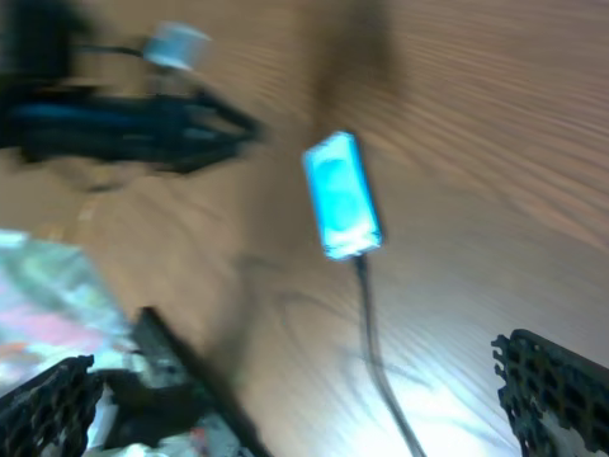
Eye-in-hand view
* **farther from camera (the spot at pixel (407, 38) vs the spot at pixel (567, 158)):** The spot at pixel (407, 38).
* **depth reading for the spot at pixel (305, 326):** 50.2 centimetres.
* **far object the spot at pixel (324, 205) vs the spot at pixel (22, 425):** The spot at pixel (324, 205).
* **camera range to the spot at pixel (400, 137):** 46.5 centimetres.
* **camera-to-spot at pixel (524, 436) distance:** 8.8 centimetres.
